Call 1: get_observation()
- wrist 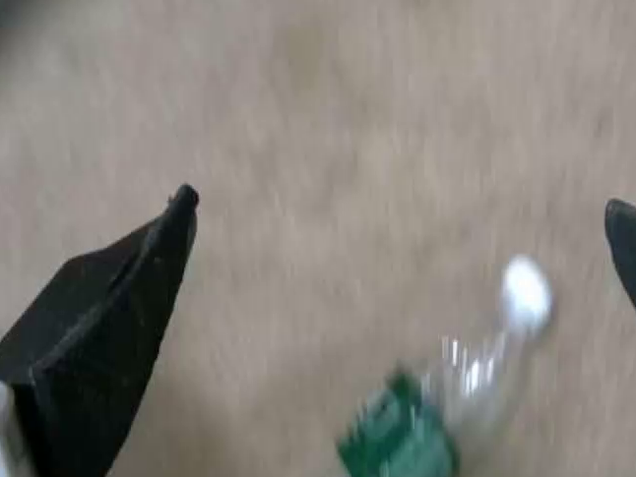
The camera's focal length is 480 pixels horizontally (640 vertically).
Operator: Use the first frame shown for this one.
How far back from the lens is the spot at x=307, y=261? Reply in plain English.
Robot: It's roughly 30.5 centimetres from the lens.
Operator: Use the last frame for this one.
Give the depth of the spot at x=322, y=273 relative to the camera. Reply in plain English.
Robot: 29.9 centimetres from the camera.
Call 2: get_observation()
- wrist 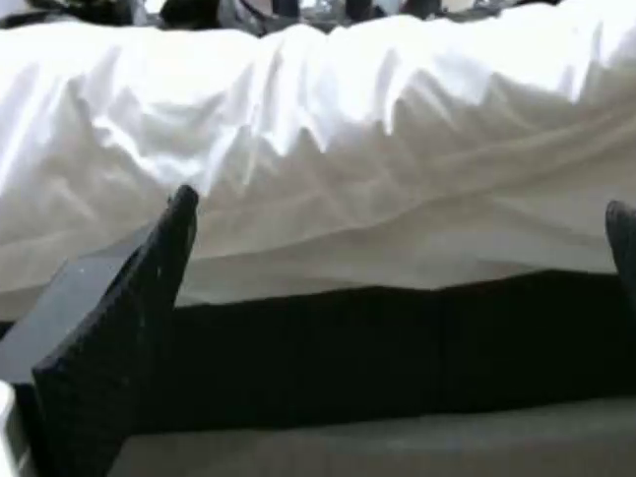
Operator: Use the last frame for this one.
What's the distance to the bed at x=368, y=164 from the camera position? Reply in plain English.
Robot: Somewhere near 47.6 centimetres.
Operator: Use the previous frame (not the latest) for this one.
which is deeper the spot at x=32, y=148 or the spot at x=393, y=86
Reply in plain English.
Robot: It would be the spot at x=32, y=148.
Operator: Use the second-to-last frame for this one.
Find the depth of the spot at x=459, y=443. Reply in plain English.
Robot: Approximately 24.5 centimetres.
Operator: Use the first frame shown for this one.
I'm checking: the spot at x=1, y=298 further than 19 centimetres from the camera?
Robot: yes
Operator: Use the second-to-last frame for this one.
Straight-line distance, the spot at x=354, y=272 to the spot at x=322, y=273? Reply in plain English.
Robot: 2.1 centimetres
